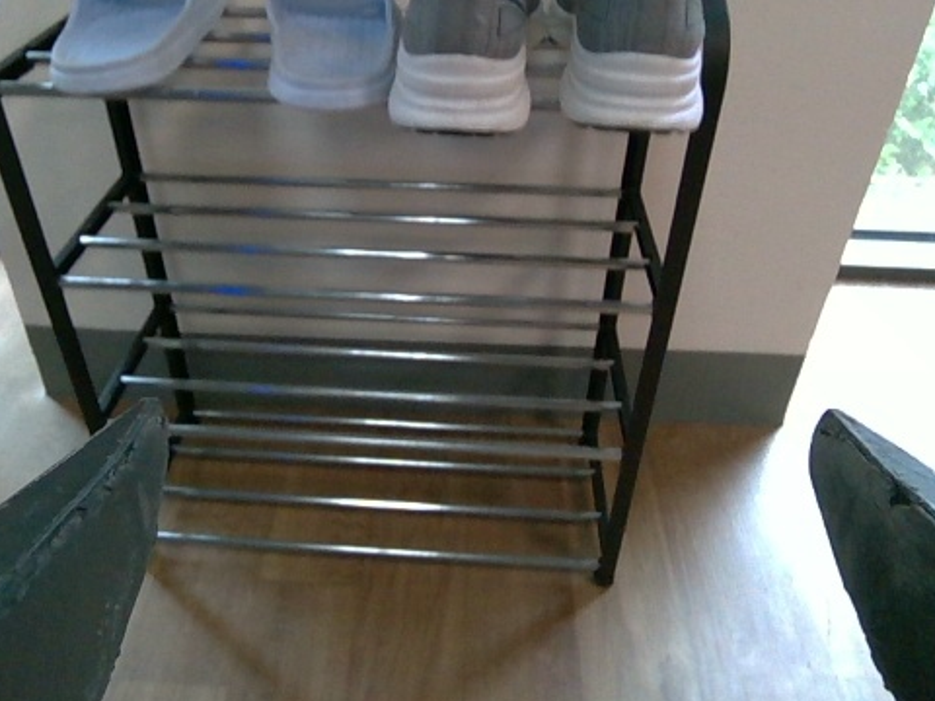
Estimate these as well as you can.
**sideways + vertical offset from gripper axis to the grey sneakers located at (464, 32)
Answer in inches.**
right by 0.5 in, then down by 1.9 in

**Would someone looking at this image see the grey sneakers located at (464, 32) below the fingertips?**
no

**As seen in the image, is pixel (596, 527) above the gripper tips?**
no

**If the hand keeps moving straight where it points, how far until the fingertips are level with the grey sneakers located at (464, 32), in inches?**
15.7 in

